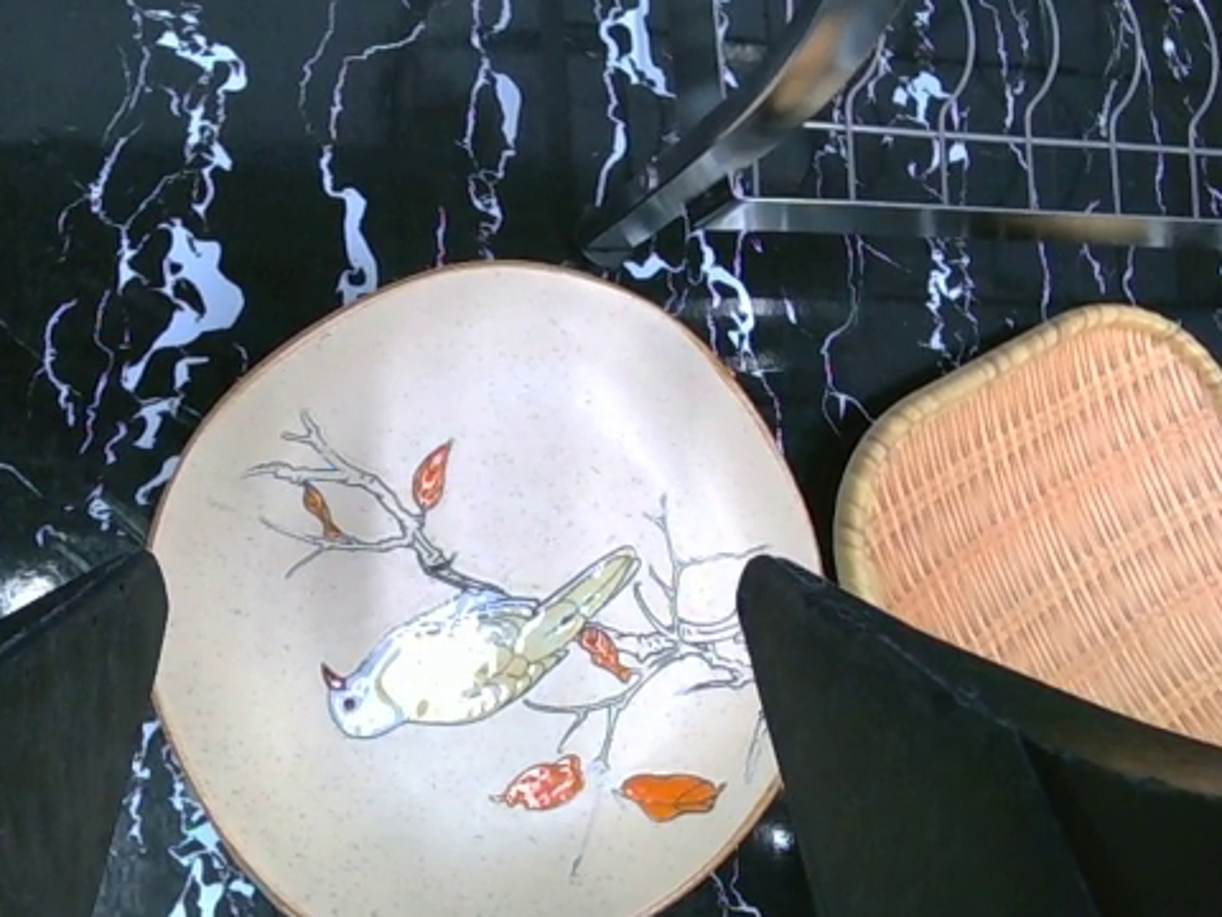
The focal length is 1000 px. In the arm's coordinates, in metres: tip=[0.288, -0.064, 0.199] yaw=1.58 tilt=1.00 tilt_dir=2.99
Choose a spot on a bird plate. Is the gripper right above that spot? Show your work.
Bird plate: pixel (454, 538)
Where the gripper would land: (340, 573)
Gap right in the image ~ 0.034 m
Gap up in the image ~ 0.011 m
Image right, in the arm's axes = (cos(yaw), sin(yaw)) = (cos(1.58), sin(1.58)) = (-0.009, 1.000)
Image up, in the arm's axes = (-sin(yaw), cos(yaw)) = (-1.000, -0.009)
Move = gap right * image right + gap up * image up = 0.034 * (-0.009, 1.000) + 0.011 * (-1.000, -0.009) = (-0.011, 0.034) m
New position = tip + move = (0.288, -0.064) + (-0.011, 0.034) = (0.277, -0.030) m
Distance to move = sqrt((-0.011)**2 + 0.034**2) = 0.036 m
Lined up (within 0.02 m)? 0.036 >= 0.02, so no
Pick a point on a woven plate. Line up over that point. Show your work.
Woven plate: pixel (1060, 508)
Where the gripper would land: (340, 573)
Gap right in the image ~ 0.293 m
Gap up in the image ~ 0.029 m
Image right, in the arm's axes = (cos(yaw), sin(yaw)) = (cos(1.58), sin(1.58)) = (-0.009, 1.000)
Image up, in the arm's axes = (-sin(yaw), cos(yaw)) = (-1.000, -0.009)
Move = gap right * image right + gap up * image up = 0.293 * (-0.009, 1.000) + 0.029 * (-1.000, -0.009) = (-0.032, 0.293) m
New position = tip + move = (0.288, -0.064) + (-0.032, 0.293) = (0.256, 0.229) m
Distance to move = sqrt((-0.032)**2 + 0.293**2) = 0.295 m
Lined up already (within 0.02 m)? 0.295 >= 0.02, so no
